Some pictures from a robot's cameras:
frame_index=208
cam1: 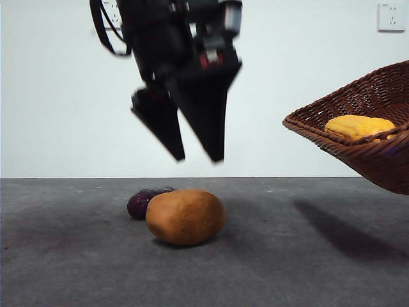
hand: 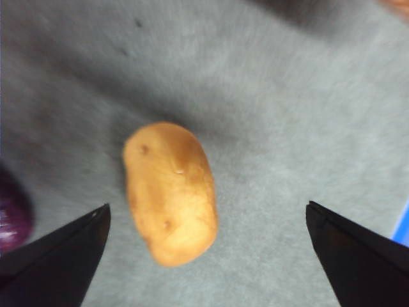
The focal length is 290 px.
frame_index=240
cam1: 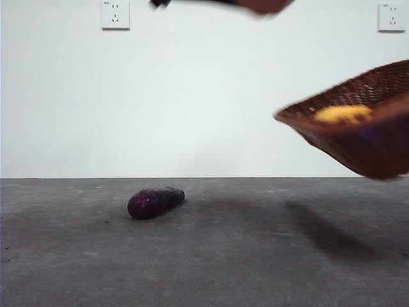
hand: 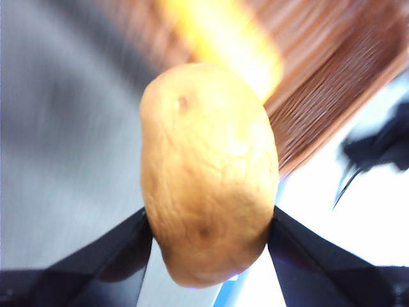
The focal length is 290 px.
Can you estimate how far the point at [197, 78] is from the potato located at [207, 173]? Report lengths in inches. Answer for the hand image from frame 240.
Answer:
approximately 1.4 in
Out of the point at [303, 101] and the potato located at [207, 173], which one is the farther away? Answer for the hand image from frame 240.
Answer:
the point at [303, 101]
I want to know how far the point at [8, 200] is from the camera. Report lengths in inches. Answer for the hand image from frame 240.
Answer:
approximately 10.1 in
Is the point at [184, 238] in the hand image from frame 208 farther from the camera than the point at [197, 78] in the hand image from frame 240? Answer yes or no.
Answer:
yes
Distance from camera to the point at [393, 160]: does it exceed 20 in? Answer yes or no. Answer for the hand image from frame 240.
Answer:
no
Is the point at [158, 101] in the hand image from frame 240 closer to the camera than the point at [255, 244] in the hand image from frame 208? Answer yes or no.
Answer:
yes
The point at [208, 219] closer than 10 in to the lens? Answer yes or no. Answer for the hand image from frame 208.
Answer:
yes
